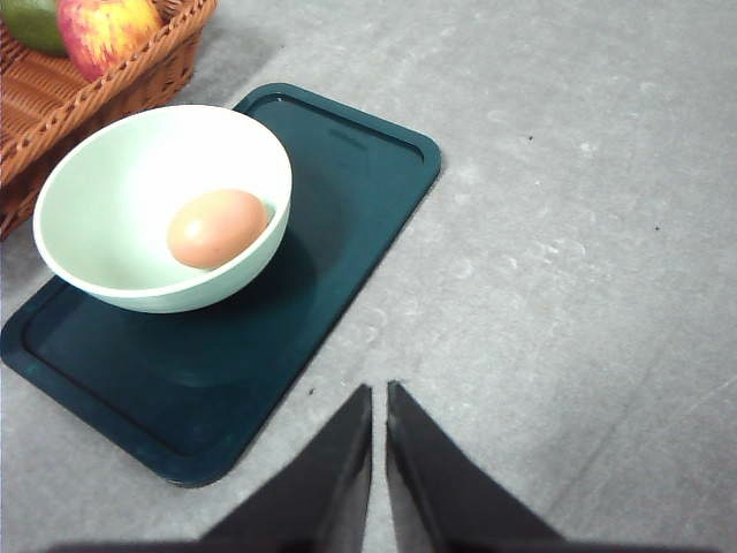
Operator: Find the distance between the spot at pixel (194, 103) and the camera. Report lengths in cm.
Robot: Looks like 40.7cm.
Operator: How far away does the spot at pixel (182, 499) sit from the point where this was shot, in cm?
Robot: Around 25.4cm.
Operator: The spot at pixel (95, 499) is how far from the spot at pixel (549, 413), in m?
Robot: Roughly 0.231m.
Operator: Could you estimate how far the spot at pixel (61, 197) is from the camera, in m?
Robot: I'd say 0.278m.
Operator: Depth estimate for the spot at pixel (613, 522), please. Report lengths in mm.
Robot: 243mm from the camera.
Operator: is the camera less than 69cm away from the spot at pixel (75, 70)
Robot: yes
